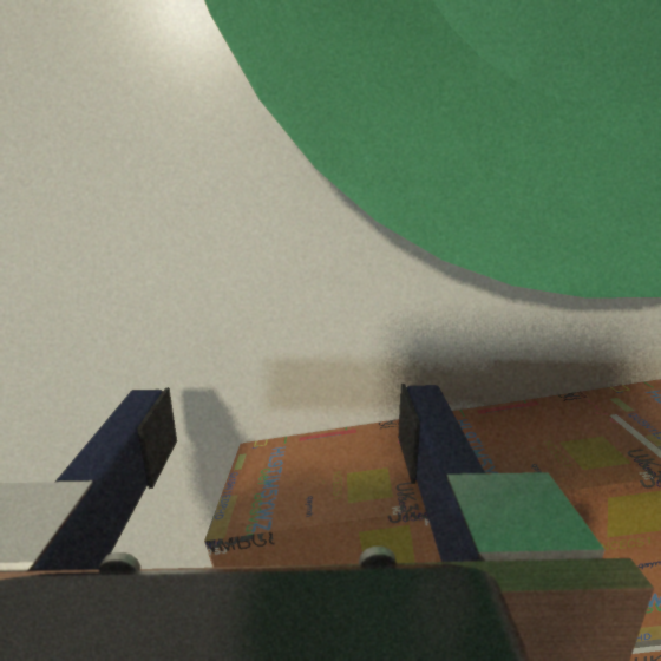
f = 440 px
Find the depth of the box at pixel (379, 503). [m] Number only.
0.107
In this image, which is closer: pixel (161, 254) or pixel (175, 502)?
pixel (161, 254)
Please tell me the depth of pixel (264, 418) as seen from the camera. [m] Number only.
0.144
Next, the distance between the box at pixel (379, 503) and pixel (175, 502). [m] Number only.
0.083
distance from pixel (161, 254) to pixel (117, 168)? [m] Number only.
0.025
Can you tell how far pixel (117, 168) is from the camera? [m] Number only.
0.121
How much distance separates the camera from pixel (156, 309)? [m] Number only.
0.133
